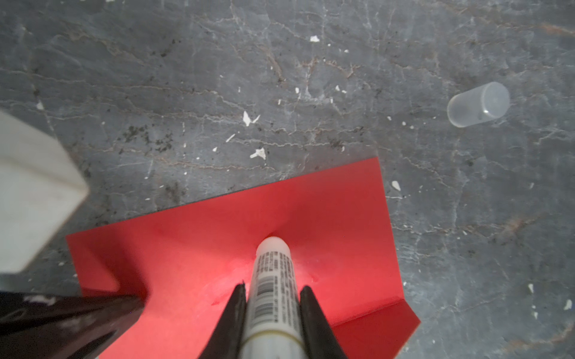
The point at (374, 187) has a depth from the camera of 6.2 inches.
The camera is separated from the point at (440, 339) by 6.6 inches.
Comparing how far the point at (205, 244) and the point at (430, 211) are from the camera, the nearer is the point at (205, 244).
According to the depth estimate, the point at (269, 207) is 5.7 inches from the camera.
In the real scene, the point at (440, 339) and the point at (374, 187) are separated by 5.3 inches, point to point.
